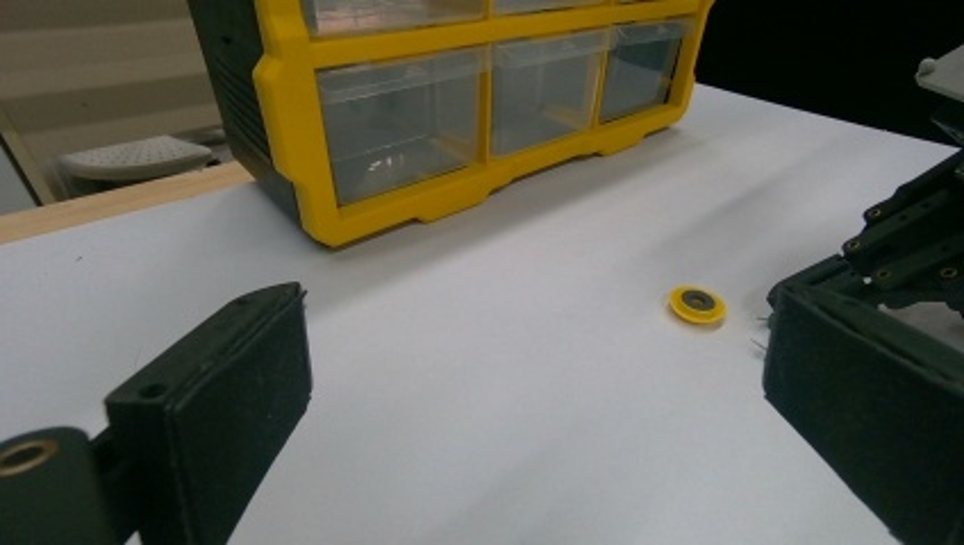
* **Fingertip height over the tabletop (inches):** 3.9
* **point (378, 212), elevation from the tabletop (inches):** 0.8
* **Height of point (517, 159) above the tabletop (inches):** 0.9
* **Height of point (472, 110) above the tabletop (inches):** 2.5
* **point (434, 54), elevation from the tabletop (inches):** 4.2
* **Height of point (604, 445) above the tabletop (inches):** 0.0
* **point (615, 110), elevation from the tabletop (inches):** 1.3
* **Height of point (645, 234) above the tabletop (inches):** 0.0
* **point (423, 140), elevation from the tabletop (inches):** 2.0
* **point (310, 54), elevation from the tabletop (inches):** 4.6
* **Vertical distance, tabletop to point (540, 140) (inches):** 1.1
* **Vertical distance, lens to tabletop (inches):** 6.8
